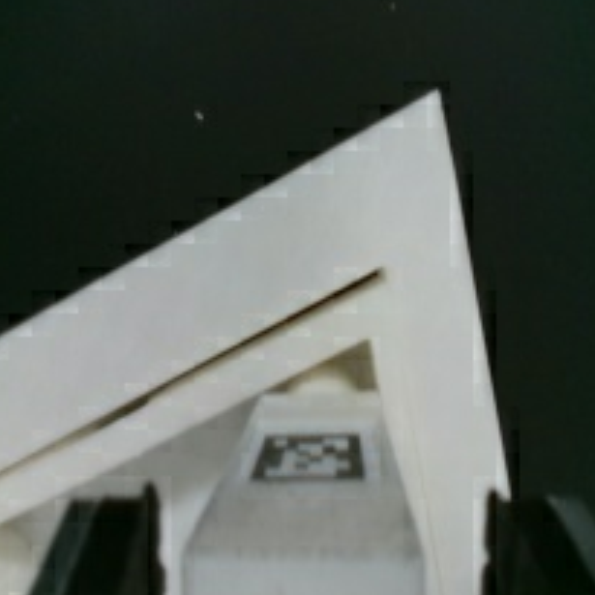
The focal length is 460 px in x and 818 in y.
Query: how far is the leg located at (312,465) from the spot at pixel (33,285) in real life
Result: 11.9 centimeters
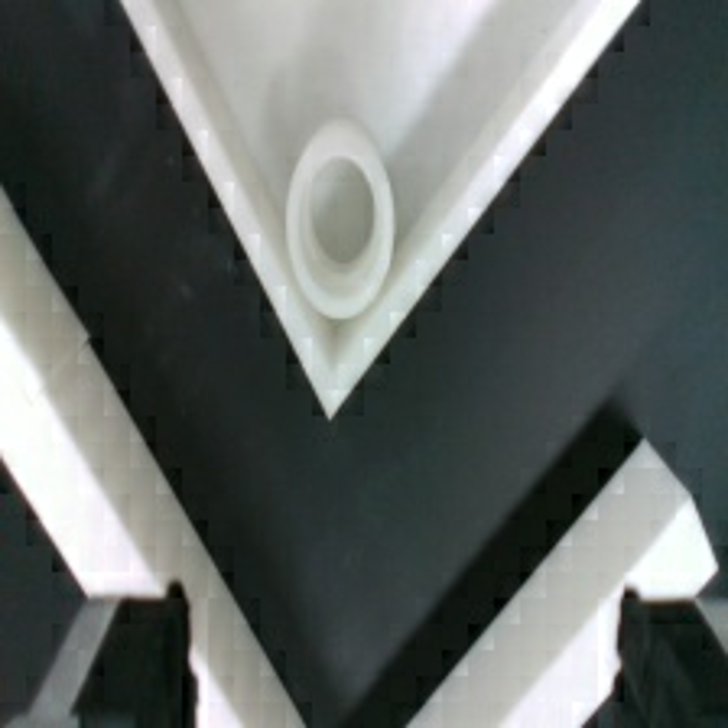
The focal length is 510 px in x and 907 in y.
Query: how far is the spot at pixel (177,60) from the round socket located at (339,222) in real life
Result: 6.1 centimeters
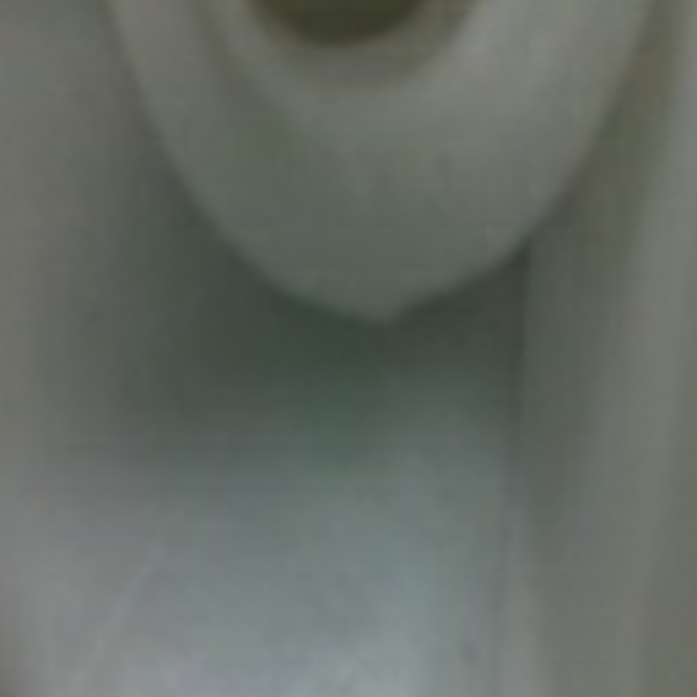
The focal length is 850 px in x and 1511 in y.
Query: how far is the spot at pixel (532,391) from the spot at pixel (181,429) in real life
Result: 3.5 centimeters
